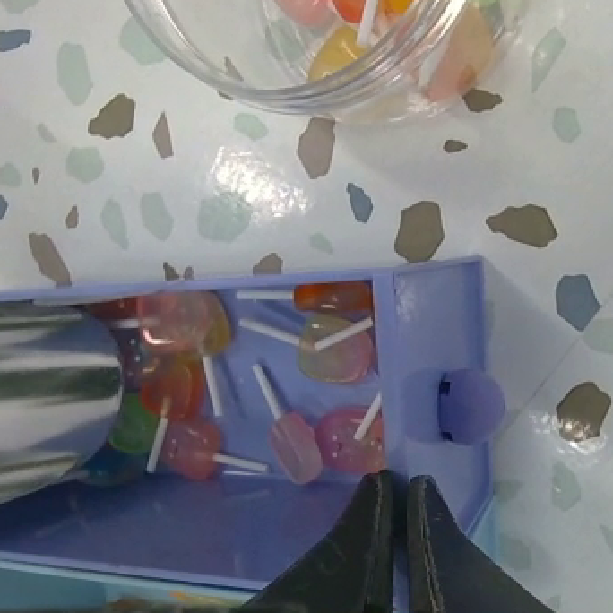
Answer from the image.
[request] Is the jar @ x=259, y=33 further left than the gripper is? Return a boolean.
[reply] true
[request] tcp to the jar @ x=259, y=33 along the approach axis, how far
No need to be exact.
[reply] 5 inches in the pointing direction.
